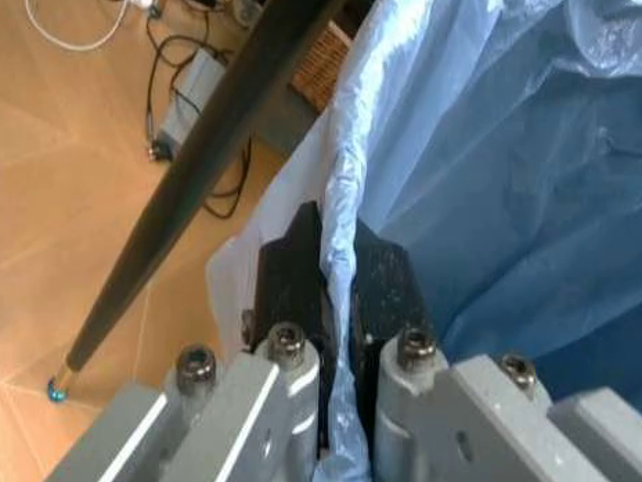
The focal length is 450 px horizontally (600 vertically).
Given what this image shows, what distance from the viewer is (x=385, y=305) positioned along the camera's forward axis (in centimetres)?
10.0

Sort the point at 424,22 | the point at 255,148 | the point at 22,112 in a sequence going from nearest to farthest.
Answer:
the point at 424,22 → the point at 22,112 → the point at 255,148

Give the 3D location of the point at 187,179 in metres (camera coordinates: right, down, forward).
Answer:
(-0.136, -0.047, 0.446)

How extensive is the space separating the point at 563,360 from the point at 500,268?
0.154ft

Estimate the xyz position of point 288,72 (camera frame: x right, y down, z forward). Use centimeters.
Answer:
(-2.9, -10.9, 38.8)

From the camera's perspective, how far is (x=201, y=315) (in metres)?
0.93

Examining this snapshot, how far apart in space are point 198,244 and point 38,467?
43.9 cm

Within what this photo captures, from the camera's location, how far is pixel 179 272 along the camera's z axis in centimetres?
93.0

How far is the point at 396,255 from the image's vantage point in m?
0.11

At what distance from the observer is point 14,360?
0.70 m

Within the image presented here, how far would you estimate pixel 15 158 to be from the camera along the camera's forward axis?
31.79 inches

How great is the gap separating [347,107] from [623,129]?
14.0 centimetres

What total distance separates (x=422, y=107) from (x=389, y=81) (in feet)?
0.13

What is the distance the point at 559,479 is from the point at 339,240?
0.06 meters

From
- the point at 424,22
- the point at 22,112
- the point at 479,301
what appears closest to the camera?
the point at 424,22

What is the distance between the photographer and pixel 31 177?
2.664ft

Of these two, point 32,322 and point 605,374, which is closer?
point 605,374

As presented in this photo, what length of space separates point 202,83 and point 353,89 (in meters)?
1.05

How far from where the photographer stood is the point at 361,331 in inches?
3.74

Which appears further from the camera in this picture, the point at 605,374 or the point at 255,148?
the point at 255,148

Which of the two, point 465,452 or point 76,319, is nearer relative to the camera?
point 465,452

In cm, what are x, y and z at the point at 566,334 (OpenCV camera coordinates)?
(12.4, 3.5, 23.7)

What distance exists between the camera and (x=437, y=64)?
0.16 meters
